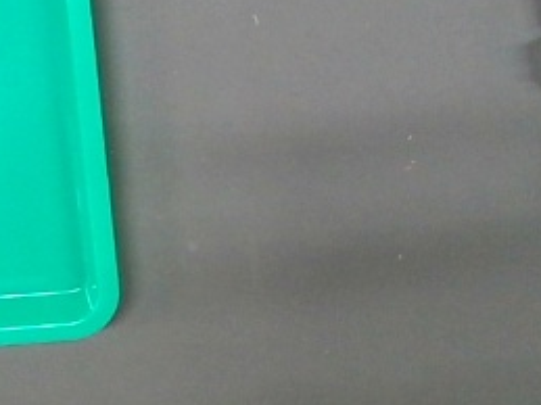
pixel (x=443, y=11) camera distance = 539 mm.
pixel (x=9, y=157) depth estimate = 526 mm.
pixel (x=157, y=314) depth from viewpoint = 579 mm.
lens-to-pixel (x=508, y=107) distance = 567 mm.
